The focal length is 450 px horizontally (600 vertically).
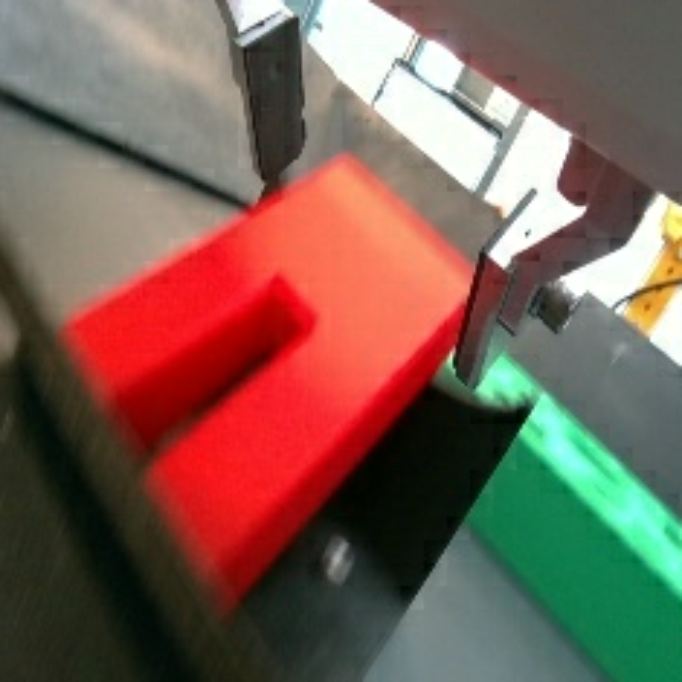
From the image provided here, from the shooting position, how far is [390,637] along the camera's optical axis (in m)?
0.139

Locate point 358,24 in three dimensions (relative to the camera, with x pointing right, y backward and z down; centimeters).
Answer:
(12.1, -307.0, -163.5)

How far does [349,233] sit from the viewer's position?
14.6 centimetres

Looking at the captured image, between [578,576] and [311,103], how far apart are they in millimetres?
502

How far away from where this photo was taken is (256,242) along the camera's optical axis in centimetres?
13.7

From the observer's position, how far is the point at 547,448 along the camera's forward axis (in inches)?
9.73

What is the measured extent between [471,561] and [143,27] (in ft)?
1.173

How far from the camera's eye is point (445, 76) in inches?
98.16

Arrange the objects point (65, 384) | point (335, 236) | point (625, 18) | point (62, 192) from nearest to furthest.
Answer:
1. point (625, 18)
2. point (65, 384)
3. point (335, 236)
4. point (62, 192)

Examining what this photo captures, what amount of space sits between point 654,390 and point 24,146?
579 millimetres

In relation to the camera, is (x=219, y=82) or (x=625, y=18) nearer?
(x=625, y=18)

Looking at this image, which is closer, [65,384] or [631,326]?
[65,384]

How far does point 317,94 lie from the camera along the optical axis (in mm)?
597

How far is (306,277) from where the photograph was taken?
132mm

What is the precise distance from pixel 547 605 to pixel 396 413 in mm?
167

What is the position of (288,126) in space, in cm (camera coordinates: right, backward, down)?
(-1.8, -15.6, -5.6)

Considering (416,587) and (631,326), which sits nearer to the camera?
(416,587)

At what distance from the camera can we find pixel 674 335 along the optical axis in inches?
82.95

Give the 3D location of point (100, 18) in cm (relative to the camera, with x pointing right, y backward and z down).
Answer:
(-16.5, -30.7, -16.6)

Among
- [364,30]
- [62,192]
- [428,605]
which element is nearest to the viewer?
[428,605]

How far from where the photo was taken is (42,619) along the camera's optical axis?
0.300ft

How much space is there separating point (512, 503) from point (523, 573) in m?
0.028

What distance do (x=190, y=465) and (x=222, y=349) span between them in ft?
0.109
